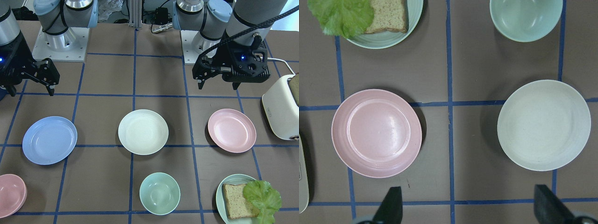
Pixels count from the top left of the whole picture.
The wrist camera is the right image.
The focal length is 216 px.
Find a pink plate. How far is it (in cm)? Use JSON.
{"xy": [377, 133], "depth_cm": 49.7}
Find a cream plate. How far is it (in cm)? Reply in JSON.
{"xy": [544, 124], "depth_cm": 48.4}
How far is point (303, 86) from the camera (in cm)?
48.6
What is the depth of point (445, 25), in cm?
46.1
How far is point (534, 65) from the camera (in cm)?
47.1
